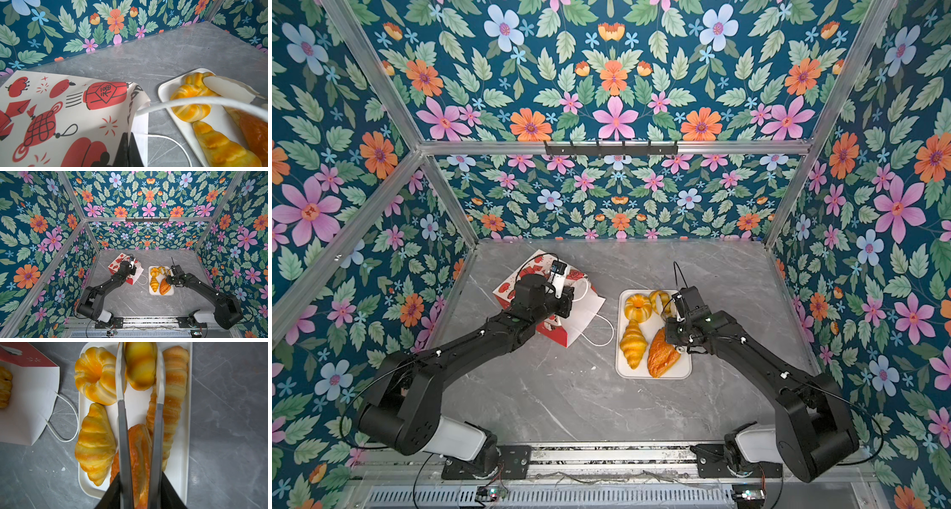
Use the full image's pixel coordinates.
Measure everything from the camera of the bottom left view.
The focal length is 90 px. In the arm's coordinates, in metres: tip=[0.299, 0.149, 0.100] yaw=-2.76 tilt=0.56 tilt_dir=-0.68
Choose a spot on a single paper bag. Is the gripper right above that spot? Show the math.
Single paper bag: pixel (28, 407)
Spot straight below the gripper: (139, 476)
Error right in the picture ≈ -0.348 m
Error up in the picture ≈ 0.097 m
Picture right, in the arm's axes = (cos(yaw), sin(yaw)) = (cos(-2.76), sin(-2.76)) = (-0.928, -0.372)
Picture up, in the arm's axes = (-sin(yaw), cos(yaw)) = (0.372, -0.928)
Move = error right × picture right + error up × picture up = -0.348 × (-0.928, -0.372) + 0.097 × (0.372, -0.928) = (0.359, 0.039) m
New position = tip + move = (0.299, 0.149) + (0.359, 0.039) = (0.658, 0.188) m
Distance to move = √(0.359² + 0.039²) = 0.361 m
Lined up (within 0.02 m)? 0.361 ≥ 0.02, so no
